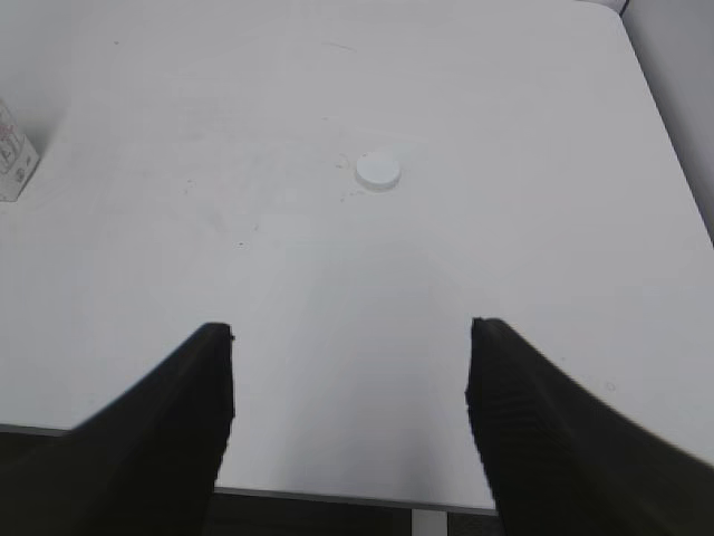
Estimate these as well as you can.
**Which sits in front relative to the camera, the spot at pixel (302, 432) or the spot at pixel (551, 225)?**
The spot at pixel (302, 432).

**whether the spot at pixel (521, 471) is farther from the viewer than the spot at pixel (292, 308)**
No.

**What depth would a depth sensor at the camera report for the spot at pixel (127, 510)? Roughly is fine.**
About 7 centimetres.

